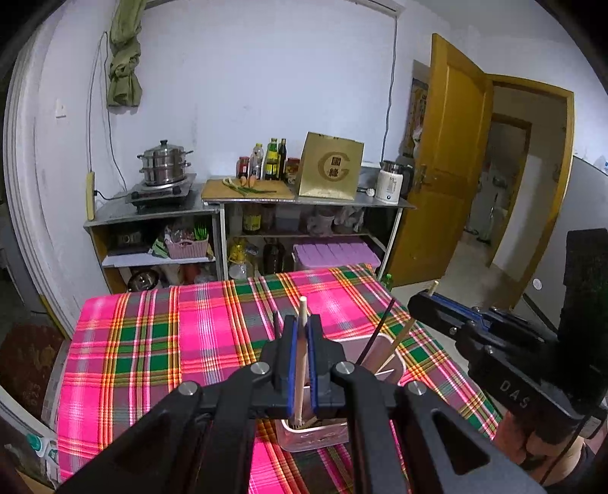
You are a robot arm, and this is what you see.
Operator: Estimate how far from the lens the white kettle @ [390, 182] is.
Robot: 116.9 cm
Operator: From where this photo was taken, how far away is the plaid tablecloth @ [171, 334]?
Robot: 38.5 cm
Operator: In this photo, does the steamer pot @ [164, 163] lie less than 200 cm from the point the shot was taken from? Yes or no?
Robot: yes
